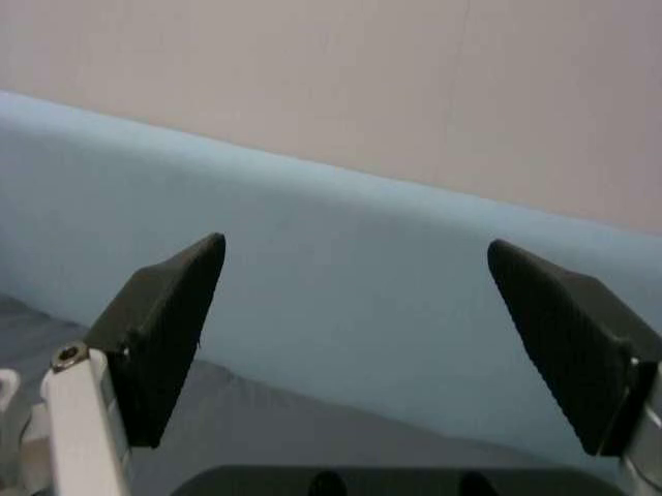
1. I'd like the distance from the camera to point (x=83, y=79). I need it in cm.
about 75.4 cm
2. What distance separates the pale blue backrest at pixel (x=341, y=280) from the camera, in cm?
about 69.8 cm
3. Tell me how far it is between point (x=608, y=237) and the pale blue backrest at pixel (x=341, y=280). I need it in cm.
about 50.6 cm
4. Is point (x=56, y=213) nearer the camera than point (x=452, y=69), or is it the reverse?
point (x=452, y=69)
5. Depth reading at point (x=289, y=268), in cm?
about 70.9 cm
